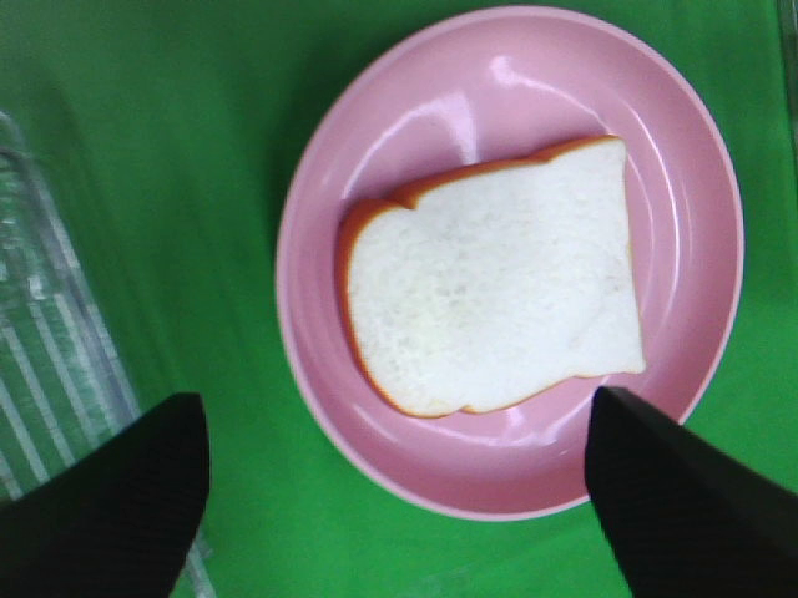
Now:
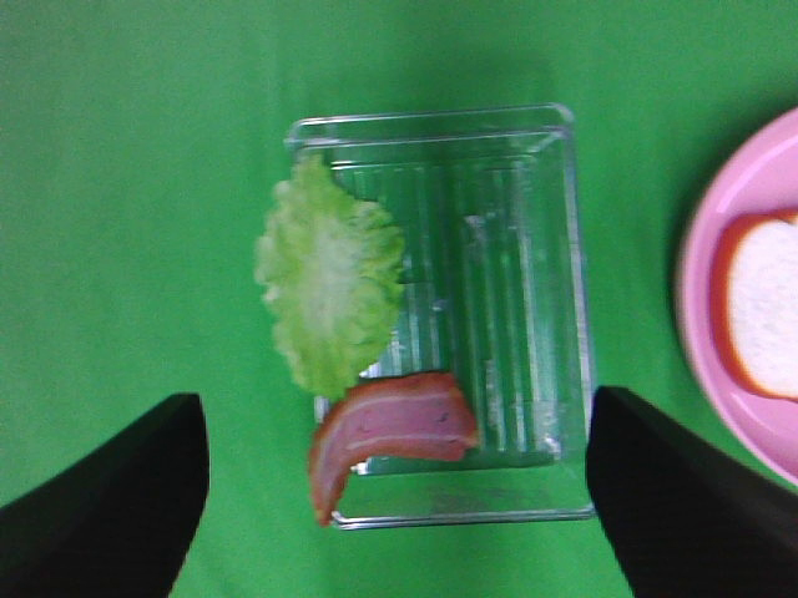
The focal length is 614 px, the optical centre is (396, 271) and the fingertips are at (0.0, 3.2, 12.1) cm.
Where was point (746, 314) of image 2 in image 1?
[376, 334]
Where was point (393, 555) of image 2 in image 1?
out of view
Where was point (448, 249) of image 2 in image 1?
out of view
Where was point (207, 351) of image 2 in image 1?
out of view
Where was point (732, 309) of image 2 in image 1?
[359, 333]
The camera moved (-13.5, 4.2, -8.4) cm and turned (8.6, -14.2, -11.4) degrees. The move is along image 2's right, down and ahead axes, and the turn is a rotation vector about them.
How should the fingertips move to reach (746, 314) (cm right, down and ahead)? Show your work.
Same point in image 1: (376, 334)
Lens distortion: small
Corrected for the turn = (376, 334) rotated by (-8.6, 14.2, 11.4) degrees = (509, 442)
Parallax in x = 509 - 746 = -237 px
Pixels from centre = 509 - 396 = 113 px
Depth = (focal length * move right - pixels from centre * move ahead) / parallax = (614 * (-13.5) - 113 * (-8.4)) / (-237) = (-8289 - (-949.2)) / (-237) = -7339.8 / (-237) = 31.0 cm
Right of the camera ~ 17.4 cm
Down from the camera ~ 2.1 cm
From the fingertips = (right, down, depth) - fingertips = (17.4, 2.1, 31.0) - (0.0, 3.2, 12.1) = (17.4, -1.1, 18.9) cm
Is that point where the fingertips would close? no
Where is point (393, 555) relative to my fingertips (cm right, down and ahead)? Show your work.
Same point in image 1: out of view, so can't triangulate
Depth ~ 34.9 cm
Right of the camera = (x - centre x) * depth / focal length = (393 - 396) * 34.9 / 614 = -0.2 cm
Down from the camera = (y - centre y) * depth / focal length = (555 - 271) * 34.9 / 614 = 16.1 cm
From the fingertips = (right, down, depth) - fingertips = (-0.2, 16.1, 34.9) - (0.0, 3.2, 12.1) = (-0.2, 12.9, 22.8) cm
Is that point where the fingertips would close? no
